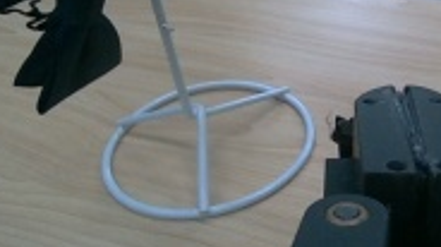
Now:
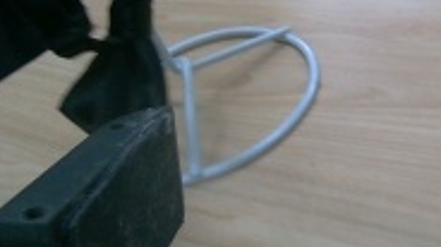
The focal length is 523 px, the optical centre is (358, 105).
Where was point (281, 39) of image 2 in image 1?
[280, 97]
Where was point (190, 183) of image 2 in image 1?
[198, 217]
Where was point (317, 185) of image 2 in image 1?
hidden
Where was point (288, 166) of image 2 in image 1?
[287, 212]
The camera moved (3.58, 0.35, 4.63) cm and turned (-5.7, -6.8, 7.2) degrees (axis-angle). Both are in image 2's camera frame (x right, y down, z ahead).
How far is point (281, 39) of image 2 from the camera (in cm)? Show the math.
Match in image 1: (280, 97)
Lens distortion: small
Corrected for the turn = (280, 97) rotated by (5.7, 6.8, -7.2) degrees = (339, 51)
Disparity in x = 339 - 281 = 58 px
Pixels from centre = 339 - 358 = -19 px
Depth = (focal length · move right - pixels from centre · move ahead) / disparity = (523 · 3.58 - (-19) · 4.63) / 58 = (1872.34 - (-87.97)) / 58 = 1960.31 / 58 = 33.8 cm
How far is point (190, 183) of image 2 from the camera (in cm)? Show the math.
Match in image 1: (198, 217)
Lens distortion: small
Corrected for the turn = (198, 217) rotated by (5.7, 6.8, -7.2) degrees = (277, 176)
Disparity in x = 277 - 190 = 87 px
Pixels from centre = 277 - 358 = -81 px
Depth = (focal length · move right - pixels from centre · move ahead) / disparity = (523 · 3.58 - (-81) · 4.63) / 87 = (1872.34 - (-375.03)) / 87 = 2247.37 / 87 = 25.8 cm
